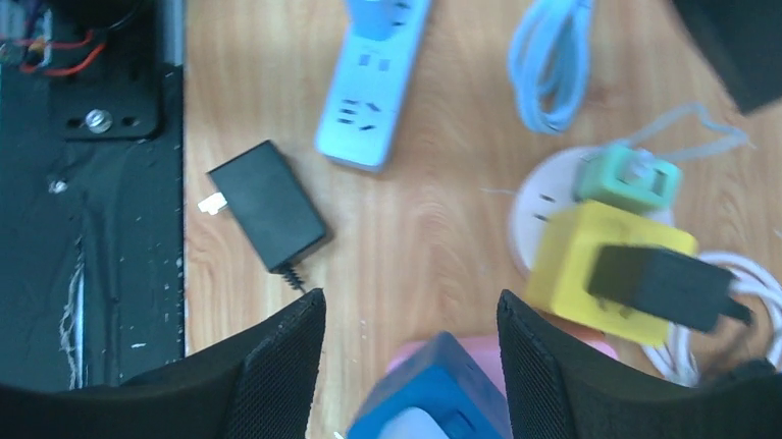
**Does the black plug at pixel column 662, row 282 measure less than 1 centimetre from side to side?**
no

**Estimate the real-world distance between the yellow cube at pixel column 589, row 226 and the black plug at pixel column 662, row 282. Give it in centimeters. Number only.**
5.5

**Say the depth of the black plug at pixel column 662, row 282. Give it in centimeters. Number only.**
16.1

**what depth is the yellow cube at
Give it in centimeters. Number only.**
21.1

